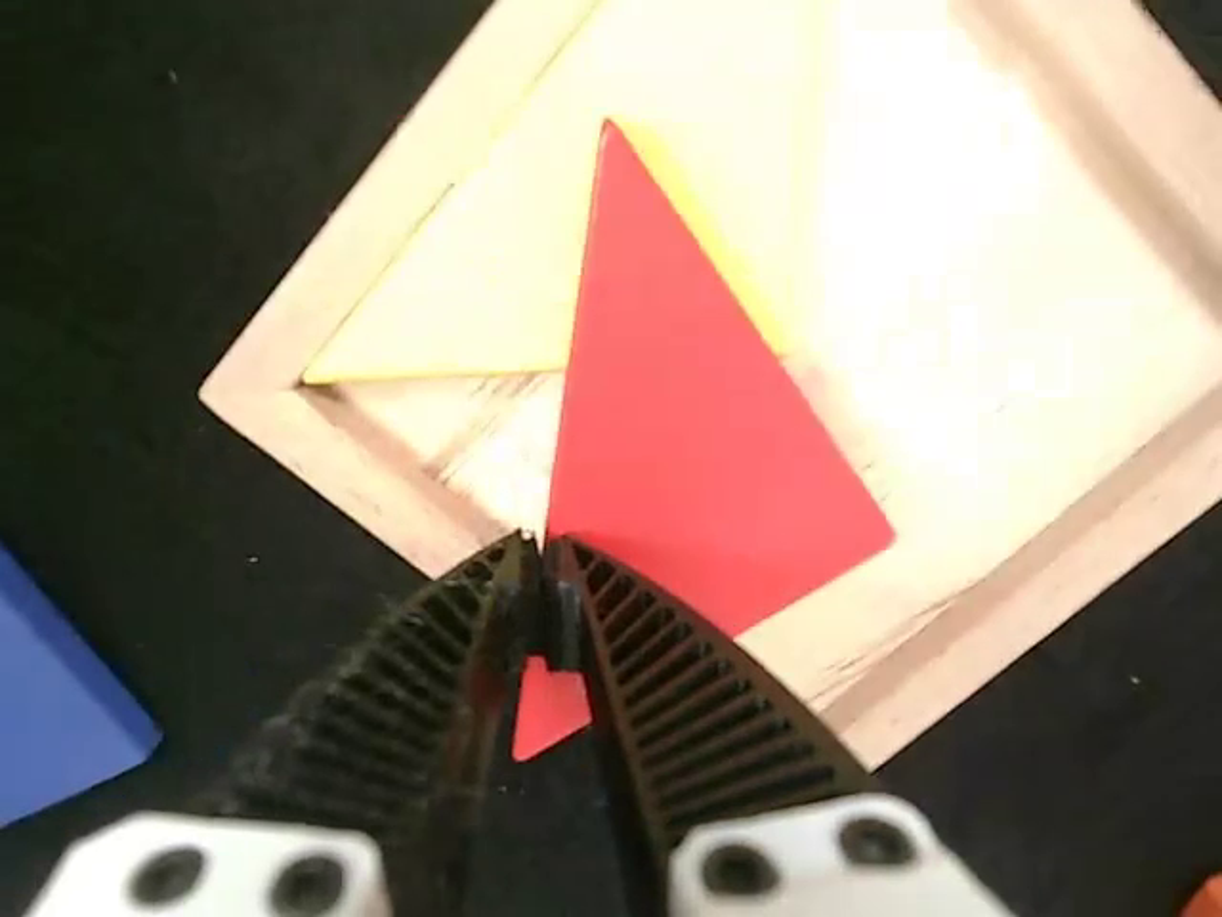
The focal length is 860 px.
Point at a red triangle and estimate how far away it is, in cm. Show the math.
Position in the image: (688, 423)
Endpoints: (556, 466), (753, 330)
Apparent span = √((753 - 556)² + (466 - 330)²) = 239 px
Actual span ≈ 3.5 cm
Depth = focal length · actual span / apparent span = 860 · 3.5 / 239 = 12.6 cm
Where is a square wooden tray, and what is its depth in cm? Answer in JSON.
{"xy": [327, 449], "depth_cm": 13.2}
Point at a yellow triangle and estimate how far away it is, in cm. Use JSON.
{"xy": [499, 287], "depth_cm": 12.5}
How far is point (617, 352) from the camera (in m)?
0.123
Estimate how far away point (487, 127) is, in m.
0.117
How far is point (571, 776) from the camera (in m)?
0.154
